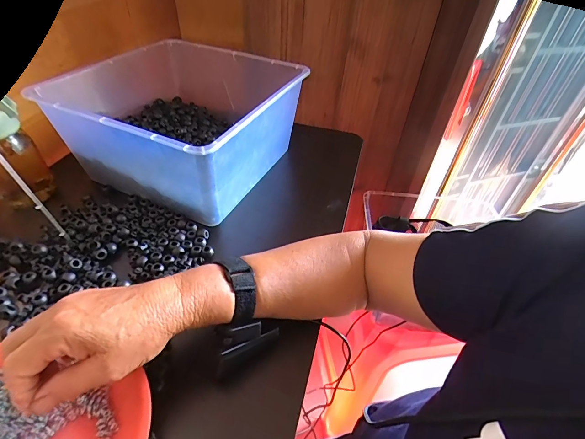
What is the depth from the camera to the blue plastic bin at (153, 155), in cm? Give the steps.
Edge pixels: (21, 92), (275, 164)
Physical size parallel to the image plane ≈ 43.2 cm
Size in pixels = sqrt((275 - 21)^2 + (164 - 92)^2) = 264 px
Focal length ≈ 330 px
Depth = focal length * physical size / size in pixels = 330 * 43.2 / 264 = 54.0 cm
